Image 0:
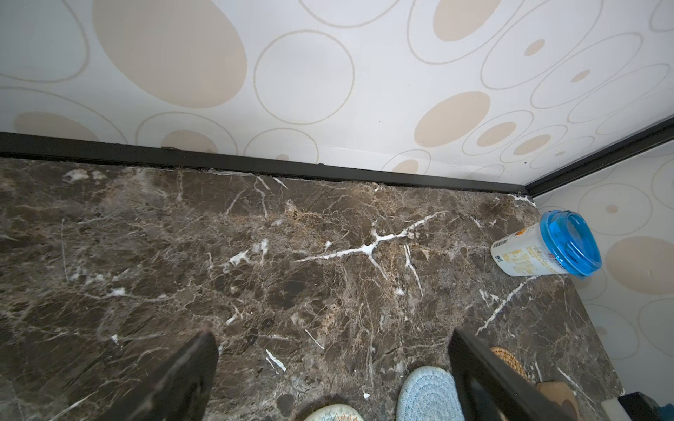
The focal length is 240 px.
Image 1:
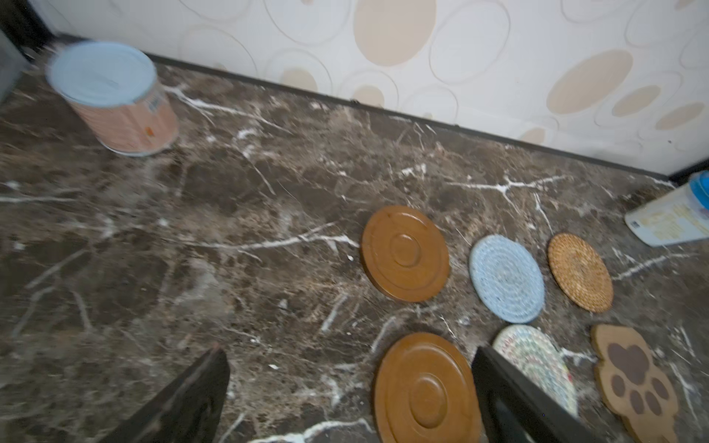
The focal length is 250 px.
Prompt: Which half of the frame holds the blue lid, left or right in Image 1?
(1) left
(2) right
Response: 1

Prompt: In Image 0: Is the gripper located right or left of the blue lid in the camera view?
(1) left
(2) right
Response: 1

